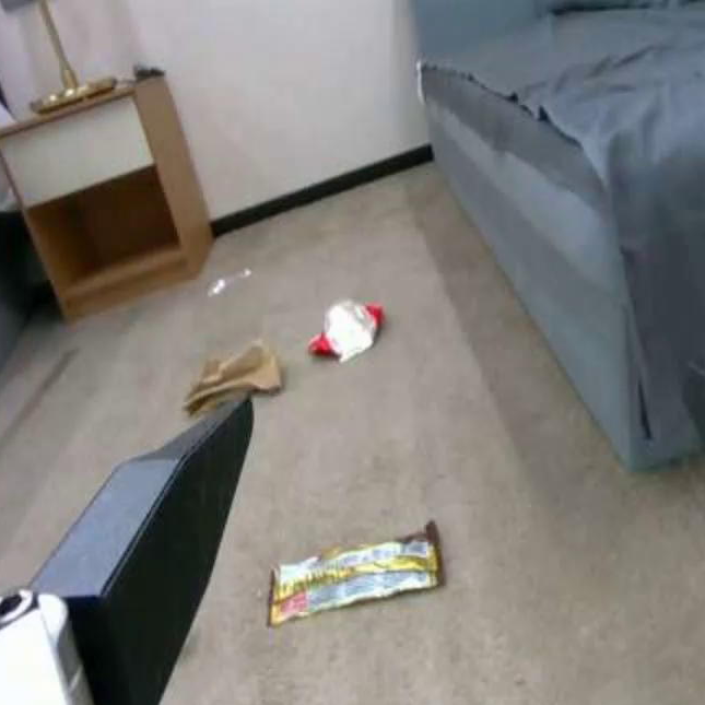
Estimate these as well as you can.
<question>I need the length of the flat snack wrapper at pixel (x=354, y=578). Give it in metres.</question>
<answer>It's about 0.205 metres long.</answer>
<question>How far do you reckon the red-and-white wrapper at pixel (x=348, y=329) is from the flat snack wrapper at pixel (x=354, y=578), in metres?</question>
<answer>About 0.488 metres.</answer>
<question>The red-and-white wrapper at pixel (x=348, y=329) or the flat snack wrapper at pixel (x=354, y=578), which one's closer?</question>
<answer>The flat snack wrapper is closer to the camera.</answer>
